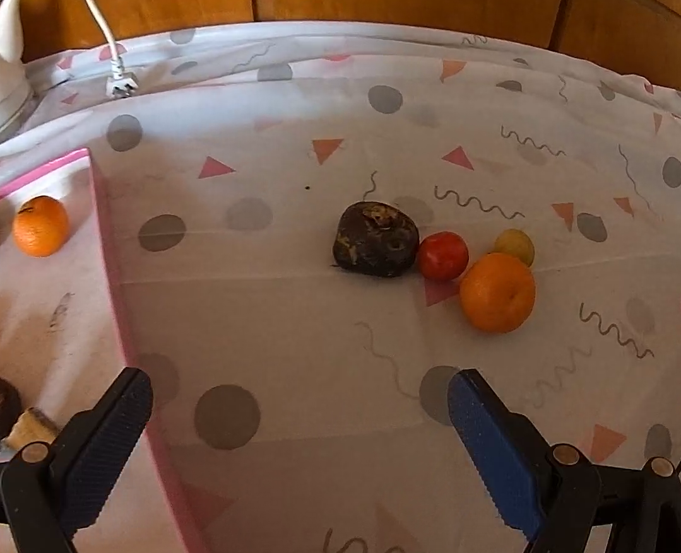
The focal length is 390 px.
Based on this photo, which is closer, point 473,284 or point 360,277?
point 473,284

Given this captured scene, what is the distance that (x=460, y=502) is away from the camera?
14.7 cm

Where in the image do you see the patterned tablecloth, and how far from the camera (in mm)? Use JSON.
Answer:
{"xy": [276, 300], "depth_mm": 202}

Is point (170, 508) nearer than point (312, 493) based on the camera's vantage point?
Yes

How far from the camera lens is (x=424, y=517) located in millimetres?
143

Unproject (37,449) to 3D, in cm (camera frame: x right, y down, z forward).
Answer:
(-6.5, 4.0, 6.0)

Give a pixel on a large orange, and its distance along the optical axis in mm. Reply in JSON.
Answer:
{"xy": [498, 293], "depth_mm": 182}

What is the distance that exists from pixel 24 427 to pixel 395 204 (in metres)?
0.25

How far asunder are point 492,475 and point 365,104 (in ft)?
0.99

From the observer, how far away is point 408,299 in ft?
0.69

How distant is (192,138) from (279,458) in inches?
9.51

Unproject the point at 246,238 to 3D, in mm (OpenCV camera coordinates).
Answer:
(-56, -23, 224)

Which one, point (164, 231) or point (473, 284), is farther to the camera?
point (164, 231)

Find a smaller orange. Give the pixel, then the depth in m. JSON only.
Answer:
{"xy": [41, 225], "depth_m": 0.182}

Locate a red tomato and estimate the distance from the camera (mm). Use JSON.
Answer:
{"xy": [442, 255], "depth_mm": 205}

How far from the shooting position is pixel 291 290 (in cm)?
20.6

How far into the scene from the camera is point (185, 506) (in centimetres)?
13.1

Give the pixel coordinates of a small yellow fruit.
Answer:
[514, 246]

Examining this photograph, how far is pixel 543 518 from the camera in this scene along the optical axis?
2.25 inches

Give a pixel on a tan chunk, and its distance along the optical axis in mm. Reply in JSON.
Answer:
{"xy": [29, 428], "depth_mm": 116}

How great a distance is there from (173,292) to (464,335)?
0.16 m

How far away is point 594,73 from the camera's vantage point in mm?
409

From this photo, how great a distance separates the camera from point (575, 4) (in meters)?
0.35
